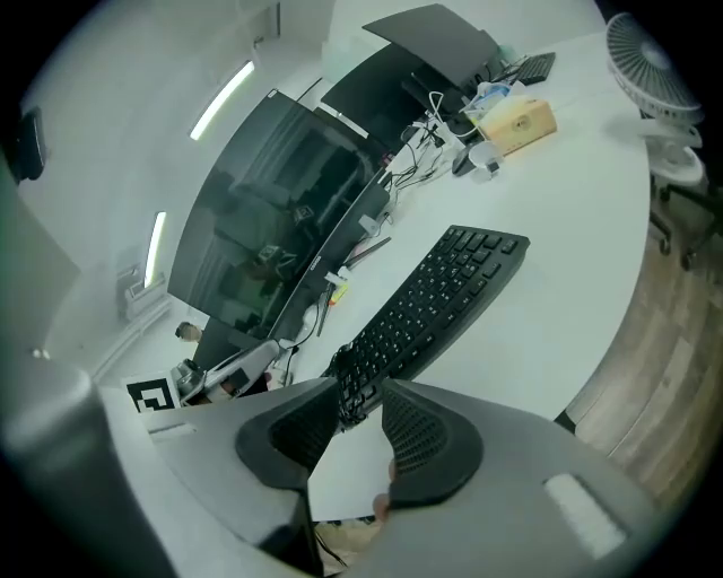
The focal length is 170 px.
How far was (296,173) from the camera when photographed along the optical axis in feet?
1.113

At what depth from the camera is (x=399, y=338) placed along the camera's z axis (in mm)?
193

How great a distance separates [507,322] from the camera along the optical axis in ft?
0.405

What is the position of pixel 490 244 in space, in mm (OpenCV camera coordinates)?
(128, -49, 143)

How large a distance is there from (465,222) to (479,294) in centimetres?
14.4

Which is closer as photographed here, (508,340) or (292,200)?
(508,340)

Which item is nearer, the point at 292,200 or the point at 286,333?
the point at 292,200

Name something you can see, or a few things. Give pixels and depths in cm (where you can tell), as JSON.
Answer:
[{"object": "white desk", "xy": [566, 283]}, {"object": "flat black keyboard", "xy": [440, 292], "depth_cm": 17.5}]

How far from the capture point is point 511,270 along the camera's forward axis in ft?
0.384

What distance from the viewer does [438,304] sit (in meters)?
0.167

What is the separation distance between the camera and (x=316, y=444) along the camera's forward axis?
0.259ft

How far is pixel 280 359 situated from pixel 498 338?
0.742 meters

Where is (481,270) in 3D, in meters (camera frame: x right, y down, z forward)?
(0.113, -0.022, 0.142)

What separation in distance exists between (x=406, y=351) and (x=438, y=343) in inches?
1.50

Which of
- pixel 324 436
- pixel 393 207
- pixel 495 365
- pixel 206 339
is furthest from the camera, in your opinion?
pixel 206 339

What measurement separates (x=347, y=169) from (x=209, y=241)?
39.0cm

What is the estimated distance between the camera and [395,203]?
19.14 inches

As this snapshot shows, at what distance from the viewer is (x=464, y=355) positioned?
14.3 centimetres
